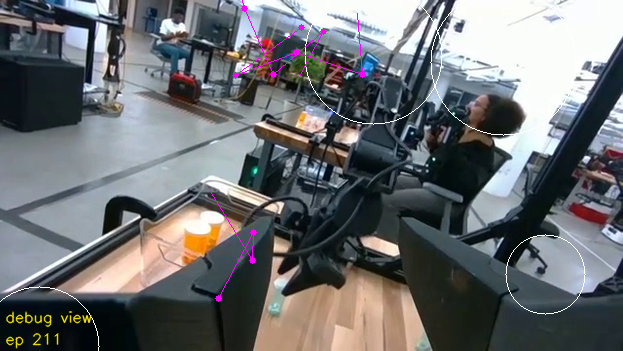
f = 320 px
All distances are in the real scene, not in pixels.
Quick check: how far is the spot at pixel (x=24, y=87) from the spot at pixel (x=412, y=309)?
Around 3.44 m
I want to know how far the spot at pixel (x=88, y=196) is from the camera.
Around 2.19 m
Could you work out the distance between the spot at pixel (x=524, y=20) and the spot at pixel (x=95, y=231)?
Around 5.44 m
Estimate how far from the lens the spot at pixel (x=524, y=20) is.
Around 4.28 m
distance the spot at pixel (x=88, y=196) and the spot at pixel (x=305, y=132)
Around 1.60 m
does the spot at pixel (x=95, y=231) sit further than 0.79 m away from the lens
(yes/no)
Yes
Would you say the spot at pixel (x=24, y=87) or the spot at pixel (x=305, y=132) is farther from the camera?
The spot at pixel (x=24, y=87)
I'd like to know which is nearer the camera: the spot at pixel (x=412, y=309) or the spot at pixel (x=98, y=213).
The spot at pixel (x=412, y=309)
